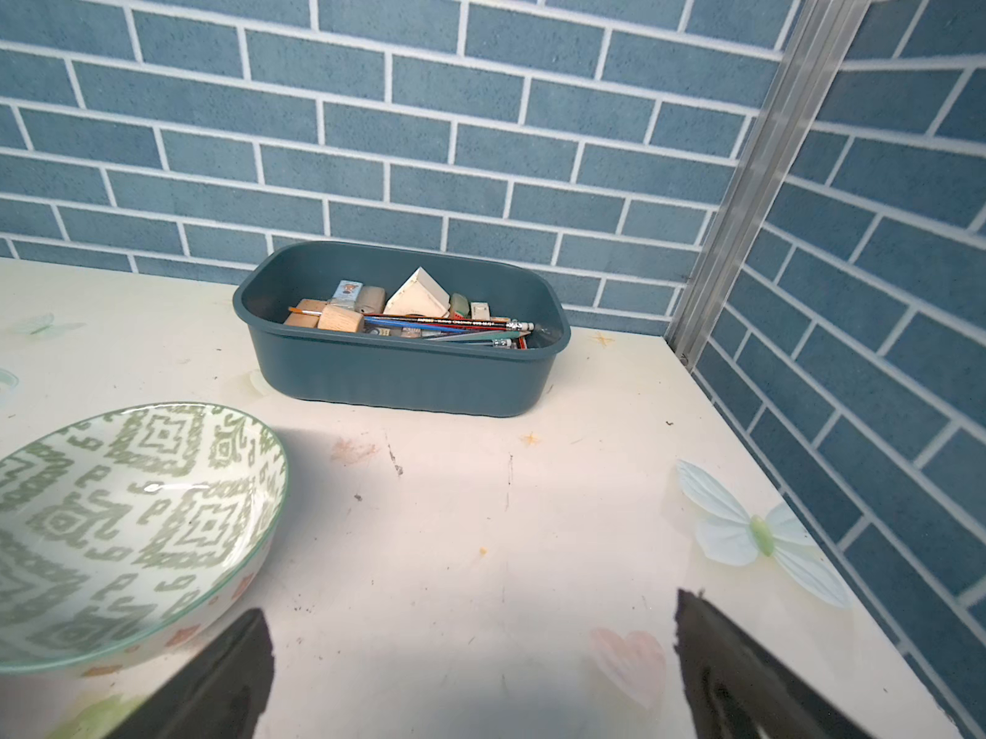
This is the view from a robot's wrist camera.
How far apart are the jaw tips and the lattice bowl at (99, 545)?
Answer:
Around 20.3 cm
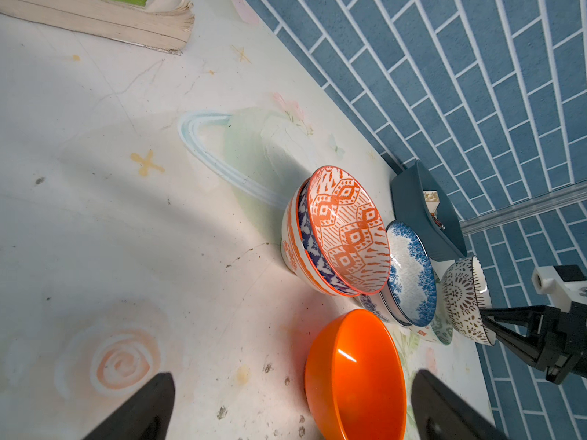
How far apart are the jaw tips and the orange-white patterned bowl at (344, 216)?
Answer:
Around 20.5 cm
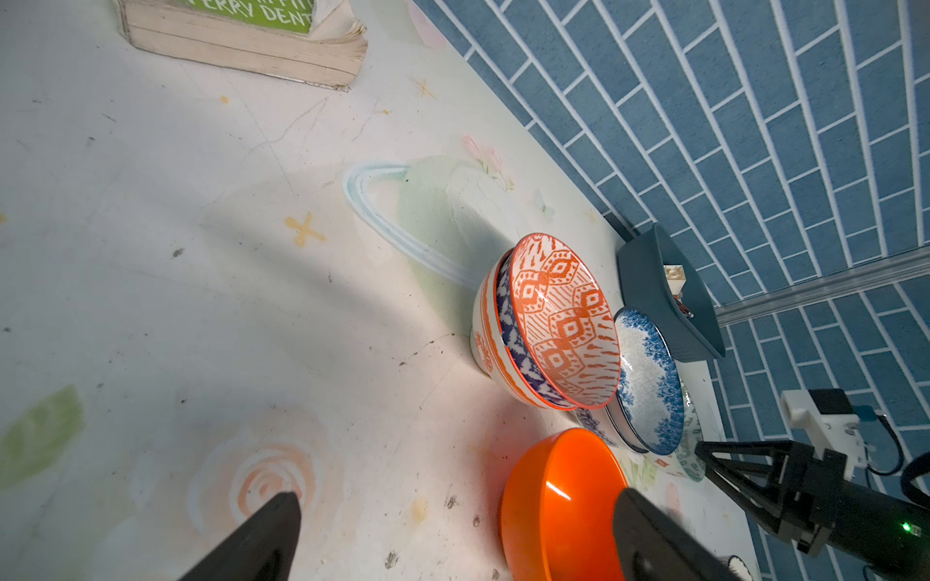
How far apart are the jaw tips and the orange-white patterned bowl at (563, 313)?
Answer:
Around 20.5 cm
